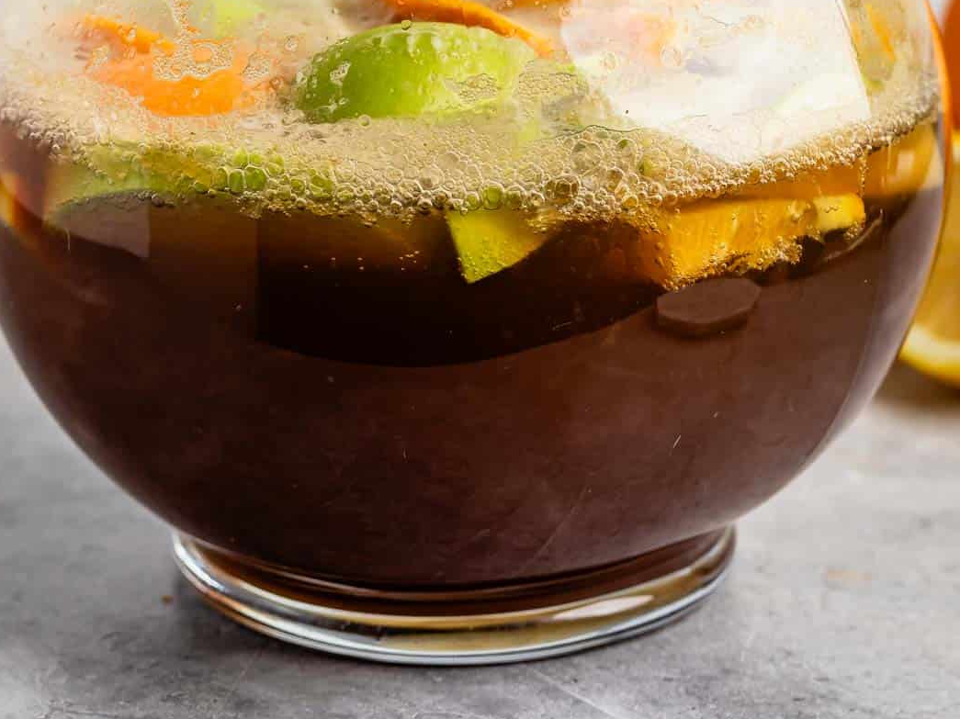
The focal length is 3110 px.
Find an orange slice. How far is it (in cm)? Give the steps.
Location: (739, 234)
Endpoints: (639, 257), (864, 206)
Size in the image = √((864 - 639)² + (257 - 206)²) = 231 px
True size ≈ 3.9 cm
Distance = focal length × true size / size in the image = 3110 × 3.9 / 231 = 52.5 cm
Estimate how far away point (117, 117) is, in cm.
52.4
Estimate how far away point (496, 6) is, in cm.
53.6
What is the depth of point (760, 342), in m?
0.529
